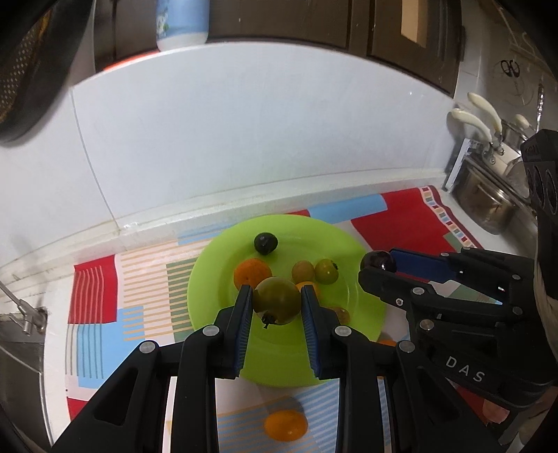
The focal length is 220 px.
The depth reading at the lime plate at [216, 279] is 23 cm.
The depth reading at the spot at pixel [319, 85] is 21 cm.
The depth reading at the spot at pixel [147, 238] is 25 cm.
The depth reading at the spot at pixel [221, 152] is 23 cm.
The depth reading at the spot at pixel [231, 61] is 16 cm.
